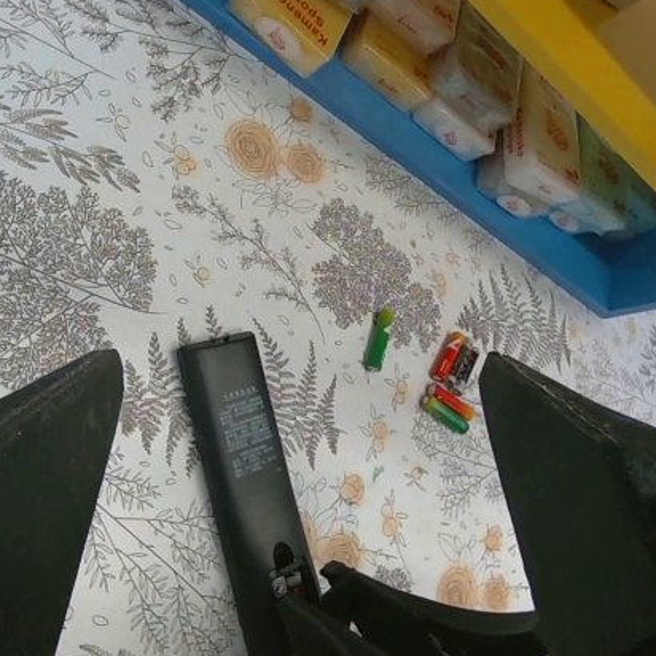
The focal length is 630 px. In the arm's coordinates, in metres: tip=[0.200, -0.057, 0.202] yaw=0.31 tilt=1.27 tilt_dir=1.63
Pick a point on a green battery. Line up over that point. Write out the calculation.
Green battery: at (374, 355)
Where the gripper would land: (54, 426)
Error right in the image ≈ 0.194 m
Error up in the image ≈ 0.058 m
Image right, in the arm's axes = (cos(yaw), sin(yaw)) = (cos(0.31), sin(0.31)) = (0.952, 0.305)
Image up, in the arm's axes = (-sin(yaw), cos(yaw)) = (-0.305, 0.952)
Move = error right × image right + error up × image up = 0.194 × (0.952, 0.305) + 0.058 × (-0.305, 0.952) = (0.167, 0.114) m
Target = tip + move = (0.200, -0.057) + (0.167, 0.114) = (0.367, 0.057) m
Distance to move = √(0.167² + 0.114²) = 0.202 m
Lined up to begin with (within 0.02 m)? 0.202 ≥ 0.02, so no
